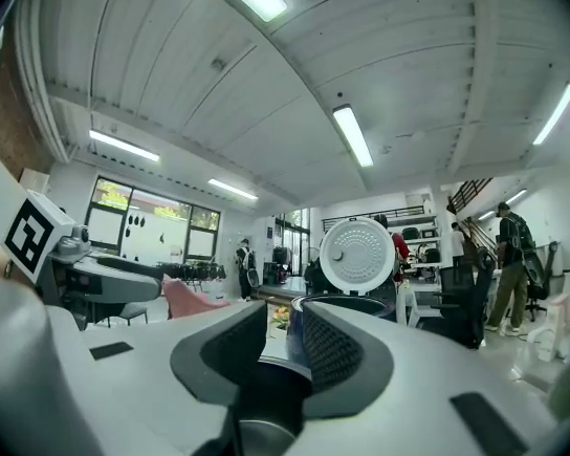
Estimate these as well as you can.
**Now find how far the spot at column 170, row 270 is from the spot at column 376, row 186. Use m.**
About 4.60 m

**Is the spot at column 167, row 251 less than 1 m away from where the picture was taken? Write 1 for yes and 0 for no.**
0

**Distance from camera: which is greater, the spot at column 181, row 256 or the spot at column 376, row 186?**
The spot at column 181, row 256

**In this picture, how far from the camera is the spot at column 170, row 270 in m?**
About 2.44 m

